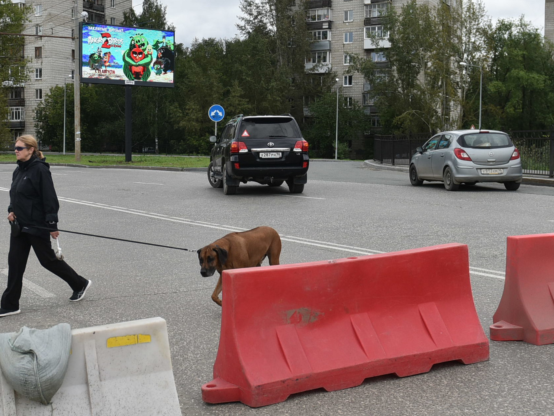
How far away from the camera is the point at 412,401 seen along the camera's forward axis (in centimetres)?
453

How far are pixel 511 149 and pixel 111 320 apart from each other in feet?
52.8

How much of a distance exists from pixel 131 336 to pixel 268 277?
1136mm

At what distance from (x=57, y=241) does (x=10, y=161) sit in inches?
1593

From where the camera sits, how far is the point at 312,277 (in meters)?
4.81

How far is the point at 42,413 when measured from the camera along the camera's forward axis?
3.43 m

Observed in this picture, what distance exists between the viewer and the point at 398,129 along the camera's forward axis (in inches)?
2777

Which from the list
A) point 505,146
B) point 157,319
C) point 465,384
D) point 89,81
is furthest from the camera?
point 89,81

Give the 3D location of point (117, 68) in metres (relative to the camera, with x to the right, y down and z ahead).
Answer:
(-8.22, -7.15, 39.65)

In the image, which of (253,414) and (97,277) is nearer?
(253,414)

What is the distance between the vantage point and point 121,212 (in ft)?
49.0

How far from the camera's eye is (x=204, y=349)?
546 centimetres

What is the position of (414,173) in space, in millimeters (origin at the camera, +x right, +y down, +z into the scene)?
(3833, -999, 22873)

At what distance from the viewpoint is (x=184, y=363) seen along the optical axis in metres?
5.10

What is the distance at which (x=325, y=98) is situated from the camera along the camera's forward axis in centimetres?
7530

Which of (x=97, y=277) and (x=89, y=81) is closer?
(x=97, y=277)

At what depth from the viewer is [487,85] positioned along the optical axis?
64.5m

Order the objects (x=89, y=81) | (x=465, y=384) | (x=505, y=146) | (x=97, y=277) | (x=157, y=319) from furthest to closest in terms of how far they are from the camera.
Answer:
1. (x=89, y=81)
2. (x=505, y=146)
3. (x=97, y=277)
4. (x=465, y=384)
5. (x=157, y=319)

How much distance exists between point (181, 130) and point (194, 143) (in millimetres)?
6604

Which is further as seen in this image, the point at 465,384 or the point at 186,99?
the point at 186,99

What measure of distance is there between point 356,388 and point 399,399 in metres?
0.29

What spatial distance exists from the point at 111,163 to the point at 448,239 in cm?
3047

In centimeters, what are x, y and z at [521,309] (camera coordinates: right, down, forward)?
(170, 71, 580)
